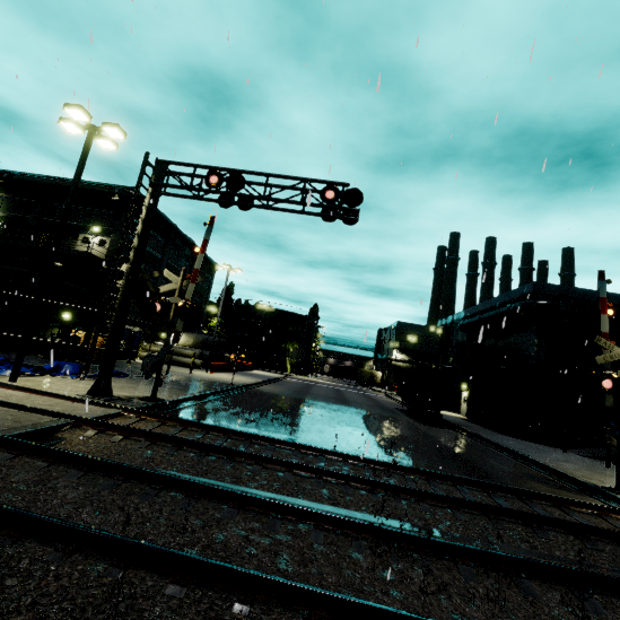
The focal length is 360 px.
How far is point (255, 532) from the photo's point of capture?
17.7ft

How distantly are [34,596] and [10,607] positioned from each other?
18 cm

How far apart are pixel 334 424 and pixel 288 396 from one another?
9671 millimetres

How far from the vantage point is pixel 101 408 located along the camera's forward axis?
422 inches

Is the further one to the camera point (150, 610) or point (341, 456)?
point (341, 456)

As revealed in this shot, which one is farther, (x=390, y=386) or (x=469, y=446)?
(x=390, y=386)

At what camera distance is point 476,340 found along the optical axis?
35.8 metres

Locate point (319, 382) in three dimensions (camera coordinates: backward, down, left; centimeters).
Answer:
(-6192, 1207, -144)

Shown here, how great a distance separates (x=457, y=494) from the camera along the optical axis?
9458mm

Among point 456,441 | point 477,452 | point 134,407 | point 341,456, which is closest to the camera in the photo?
point 341,456

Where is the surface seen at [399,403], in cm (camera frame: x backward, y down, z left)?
(-4326, 1085, -1038)

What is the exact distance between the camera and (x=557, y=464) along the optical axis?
644 inches

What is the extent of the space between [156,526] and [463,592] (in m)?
4.12

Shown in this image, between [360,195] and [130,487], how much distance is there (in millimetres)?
10253

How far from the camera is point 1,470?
566 cm

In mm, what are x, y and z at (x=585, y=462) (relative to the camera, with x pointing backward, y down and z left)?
(-18887, 7550, -13726)

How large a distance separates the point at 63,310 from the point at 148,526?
26.4 m

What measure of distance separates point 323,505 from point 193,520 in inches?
110

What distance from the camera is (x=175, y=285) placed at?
14.3 m

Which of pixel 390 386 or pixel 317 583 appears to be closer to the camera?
pixel 317 583

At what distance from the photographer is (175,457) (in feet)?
26.4

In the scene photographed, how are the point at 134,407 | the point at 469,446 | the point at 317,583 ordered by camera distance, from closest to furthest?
the point at 317,583 < the point at 134,407 < the point at 469,446

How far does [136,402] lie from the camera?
41.3 feet
